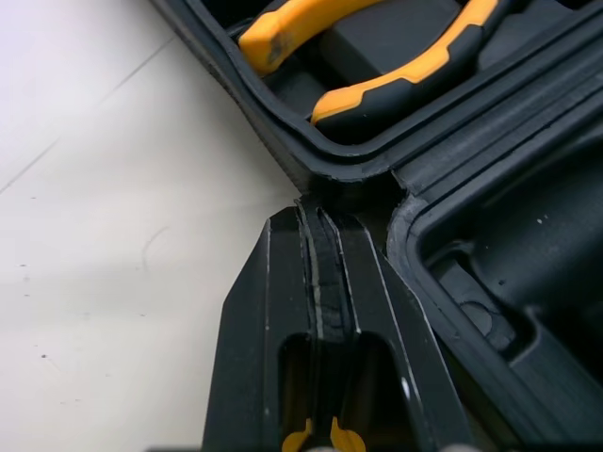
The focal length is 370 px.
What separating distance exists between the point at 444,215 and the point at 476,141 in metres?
0.023

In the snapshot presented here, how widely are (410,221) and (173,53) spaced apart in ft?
0.461

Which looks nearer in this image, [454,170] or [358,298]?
[358,298]

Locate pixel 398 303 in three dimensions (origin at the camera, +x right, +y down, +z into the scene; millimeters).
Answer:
(16, 13, 61)

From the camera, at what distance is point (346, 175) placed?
0.090m

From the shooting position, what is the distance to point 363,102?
10.0 centimetres

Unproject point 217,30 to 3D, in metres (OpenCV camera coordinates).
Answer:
(-0.025, -0.058, 0.109)

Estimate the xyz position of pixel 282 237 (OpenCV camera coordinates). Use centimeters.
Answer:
(-0.4, 0.3, 7.3)

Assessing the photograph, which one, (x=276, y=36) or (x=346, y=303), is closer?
(x=346, y=303)

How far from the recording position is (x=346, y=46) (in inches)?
4.69

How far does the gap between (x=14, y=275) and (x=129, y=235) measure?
4.4 centimetres

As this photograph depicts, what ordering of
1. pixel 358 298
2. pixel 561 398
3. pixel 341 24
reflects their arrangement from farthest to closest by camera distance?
pixel 341 24 → pixel 561 398 → pixel 358 298

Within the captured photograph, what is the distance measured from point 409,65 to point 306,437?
9.6cm

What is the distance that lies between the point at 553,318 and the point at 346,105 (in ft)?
0.255

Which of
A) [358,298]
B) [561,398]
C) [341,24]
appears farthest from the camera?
[341,24]

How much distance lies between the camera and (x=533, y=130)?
0.094m

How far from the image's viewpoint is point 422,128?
0.315 ft

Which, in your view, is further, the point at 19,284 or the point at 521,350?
the point at 19,284

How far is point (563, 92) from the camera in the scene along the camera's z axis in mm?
98

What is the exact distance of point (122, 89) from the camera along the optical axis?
6.41 inches

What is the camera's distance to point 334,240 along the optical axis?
76 mm

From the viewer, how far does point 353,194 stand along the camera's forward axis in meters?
0.095

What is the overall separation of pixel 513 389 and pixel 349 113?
74 millimetres
